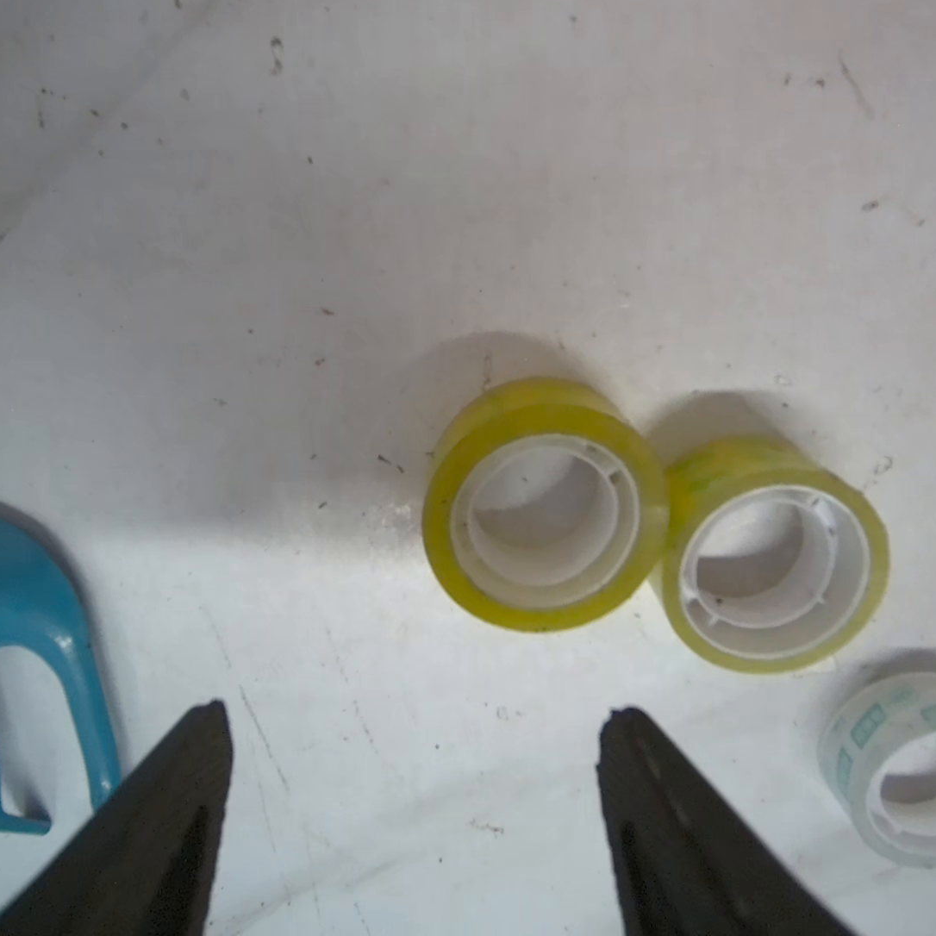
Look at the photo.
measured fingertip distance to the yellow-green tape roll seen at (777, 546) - 8.9 cm
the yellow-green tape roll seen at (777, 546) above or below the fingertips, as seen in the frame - above
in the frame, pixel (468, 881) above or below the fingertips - below
